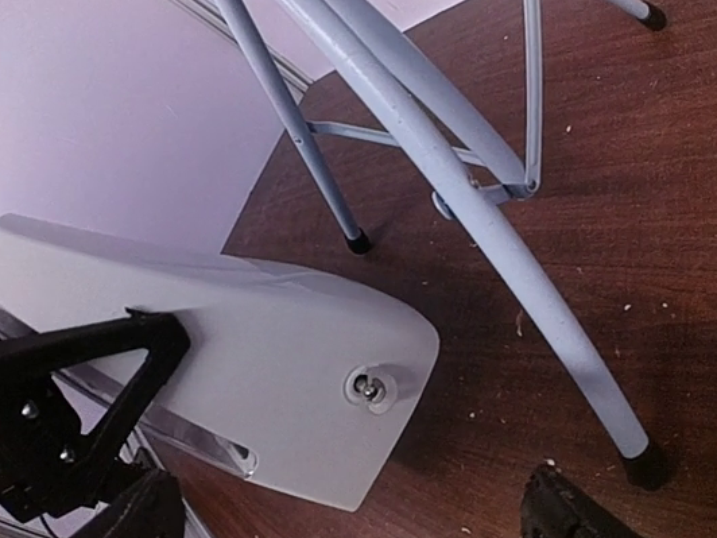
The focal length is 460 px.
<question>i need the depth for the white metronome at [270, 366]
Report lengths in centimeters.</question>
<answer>Depth: 17.5 cm.</answer>
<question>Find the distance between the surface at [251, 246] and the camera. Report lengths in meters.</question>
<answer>Roughly 0.655 m from the viewpoint.</answer>
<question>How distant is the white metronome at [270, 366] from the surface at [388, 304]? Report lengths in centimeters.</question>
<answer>Just about 6.7 cm.</answer>
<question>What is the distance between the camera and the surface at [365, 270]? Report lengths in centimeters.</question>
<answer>Roughly 41.3 cm.</answer>
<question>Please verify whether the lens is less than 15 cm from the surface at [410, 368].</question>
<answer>no</answer>
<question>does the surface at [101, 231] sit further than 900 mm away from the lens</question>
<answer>no</answer>
